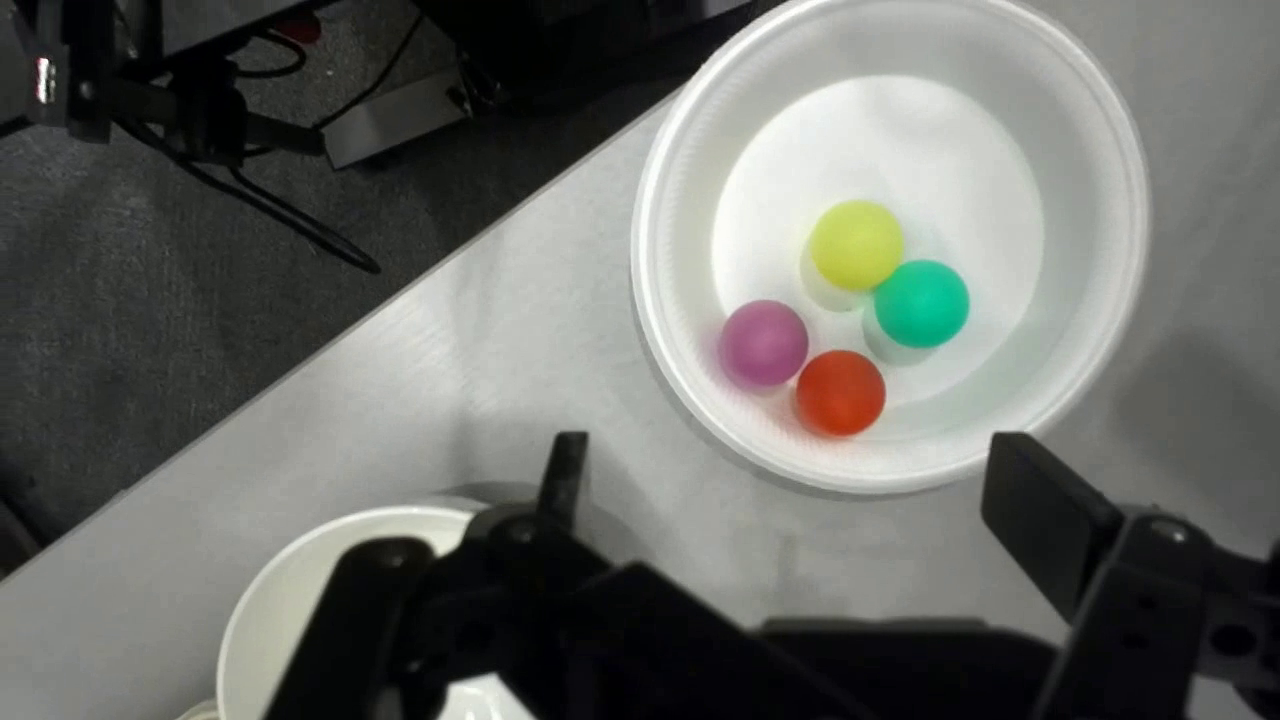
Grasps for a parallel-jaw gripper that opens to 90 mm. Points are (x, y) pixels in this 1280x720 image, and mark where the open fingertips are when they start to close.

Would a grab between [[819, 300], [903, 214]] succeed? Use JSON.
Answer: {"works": true}

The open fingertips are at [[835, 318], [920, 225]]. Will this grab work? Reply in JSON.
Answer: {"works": true}

